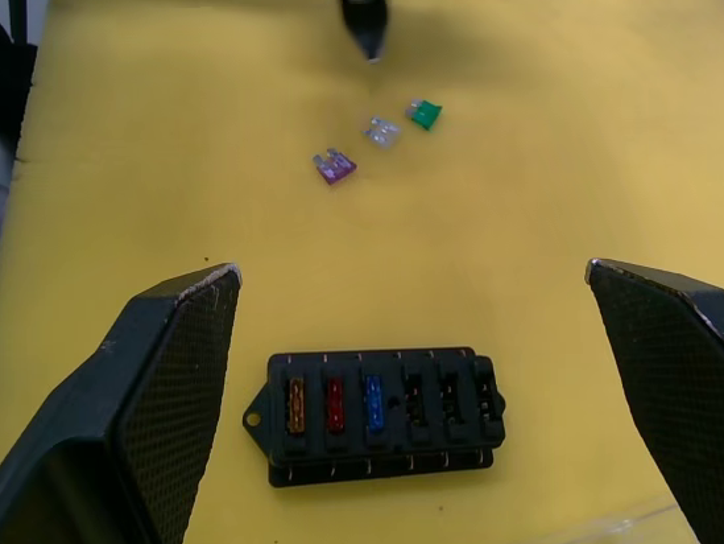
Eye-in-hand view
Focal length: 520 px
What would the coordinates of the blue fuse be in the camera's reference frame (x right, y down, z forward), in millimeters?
2, 63, 200
